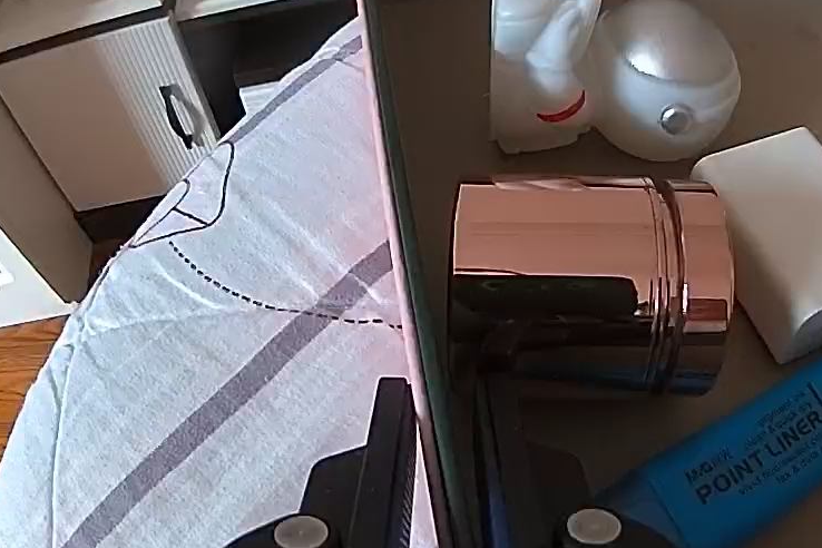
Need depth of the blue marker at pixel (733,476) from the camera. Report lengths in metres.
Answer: 0.12
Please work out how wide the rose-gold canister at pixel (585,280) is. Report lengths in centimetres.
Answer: 5
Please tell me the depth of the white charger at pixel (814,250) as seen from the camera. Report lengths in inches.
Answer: 5
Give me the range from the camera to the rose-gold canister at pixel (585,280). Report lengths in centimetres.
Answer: 12
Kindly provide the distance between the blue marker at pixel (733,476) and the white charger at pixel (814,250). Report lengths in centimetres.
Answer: 5
